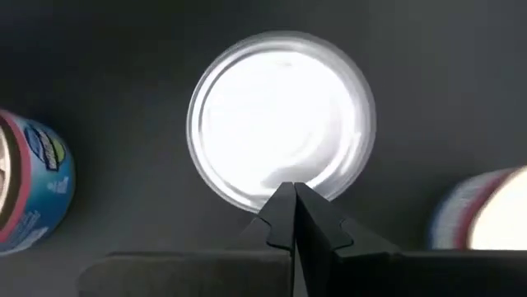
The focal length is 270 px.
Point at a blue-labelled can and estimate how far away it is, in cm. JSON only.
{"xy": [37, 178], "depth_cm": 13.1}
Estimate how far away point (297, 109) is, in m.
0.134
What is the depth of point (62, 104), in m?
0.167
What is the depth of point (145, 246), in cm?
15.0
